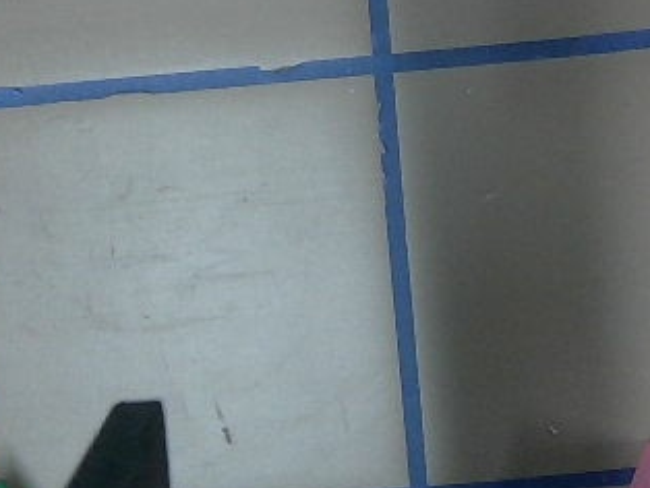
> The spot at pixel x=632, y=453 and the spot at pixel x=201, y=52: distance in metres? Reply in plain English.
Somewhere around 0.321 meters.
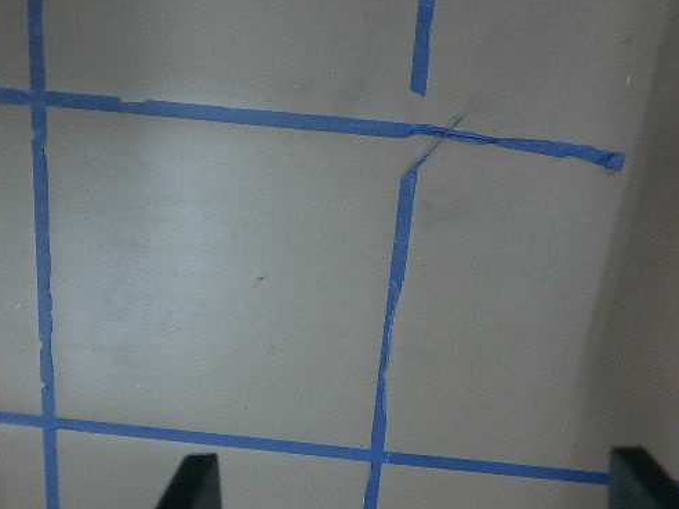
> The spot at pixel x=153, y=39 and the spot at pixel x=498, y=397: distance in metres? Reply in plain English.
Somewhere around 0.332 meters.
